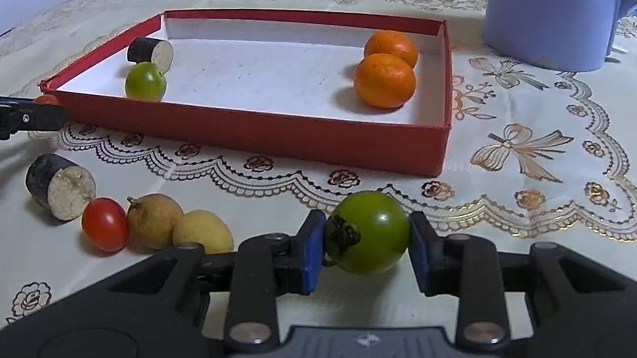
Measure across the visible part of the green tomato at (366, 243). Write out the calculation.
Real span ≈ 2.8 cm
Opposite edges: (366, 191), (366, 274)
Span in pixels = 274 − 191 = 83 px
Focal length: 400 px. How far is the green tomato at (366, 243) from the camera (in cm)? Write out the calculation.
Depth = focal length × real span / span in pixels = 400 × 2.8 / 83 = 13.5 cm
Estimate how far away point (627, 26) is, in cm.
55.2
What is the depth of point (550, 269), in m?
0.075
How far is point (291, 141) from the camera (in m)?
0.230
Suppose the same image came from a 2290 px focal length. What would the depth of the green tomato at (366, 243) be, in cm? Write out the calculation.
Depth = focal length × real span / span in pixels = 2290 × 2.8 / 83 = 77.3 cm
